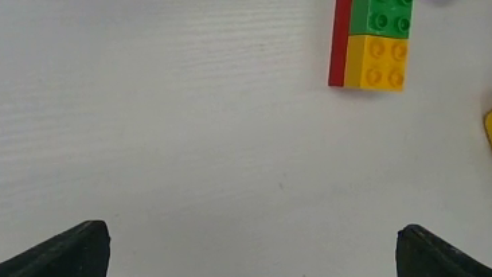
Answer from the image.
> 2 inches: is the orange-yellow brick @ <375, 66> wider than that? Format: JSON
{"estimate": false}
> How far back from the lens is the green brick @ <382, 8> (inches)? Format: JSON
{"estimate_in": 12.0}
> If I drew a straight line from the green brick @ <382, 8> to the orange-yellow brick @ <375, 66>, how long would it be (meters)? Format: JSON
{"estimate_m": 0.033}
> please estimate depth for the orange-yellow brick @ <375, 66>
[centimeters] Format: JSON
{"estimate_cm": 31.0}
